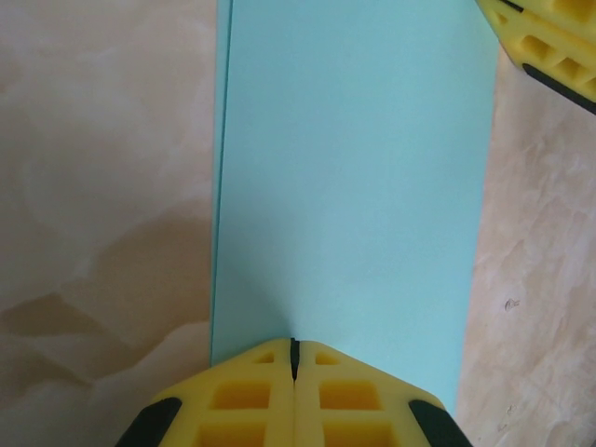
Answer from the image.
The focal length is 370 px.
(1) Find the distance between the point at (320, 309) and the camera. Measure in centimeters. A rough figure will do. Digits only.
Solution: 10
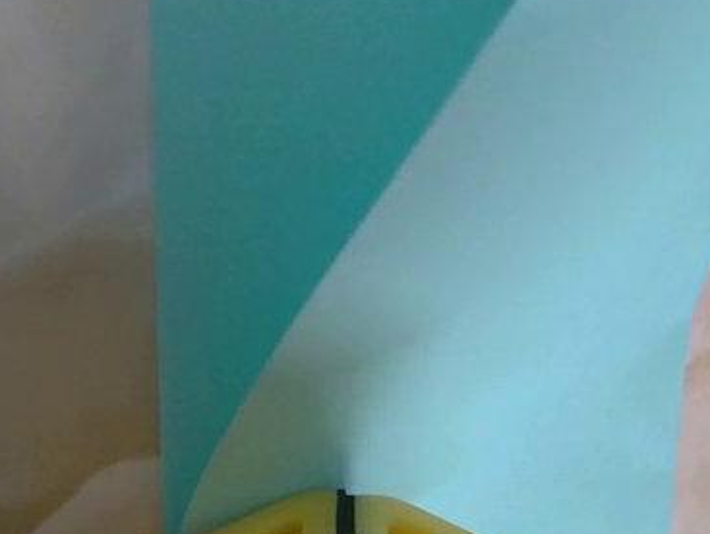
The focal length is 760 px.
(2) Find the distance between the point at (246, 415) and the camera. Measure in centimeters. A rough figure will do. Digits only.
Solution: 8
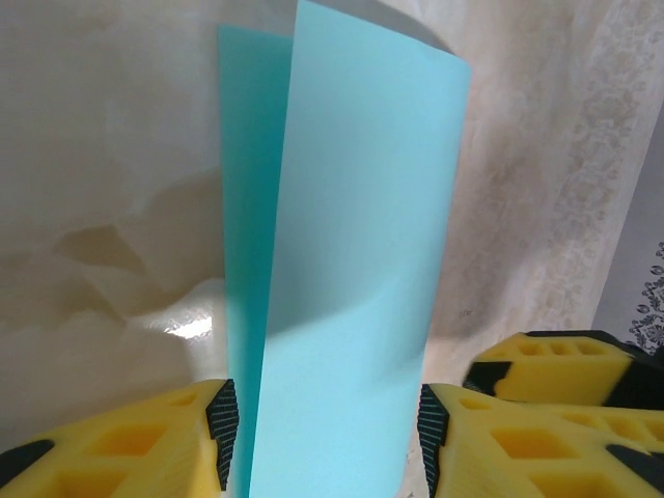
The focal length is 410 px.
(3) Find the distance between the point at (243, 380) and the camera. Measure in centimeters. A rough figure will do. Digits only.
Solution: 11
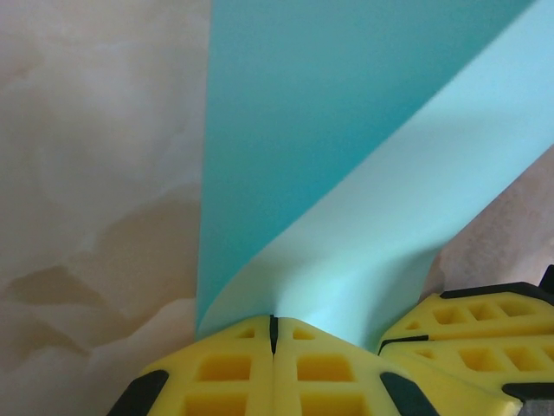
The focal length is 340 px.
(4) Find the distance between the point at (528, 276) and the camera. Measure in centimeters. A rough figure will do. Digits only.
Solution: 22
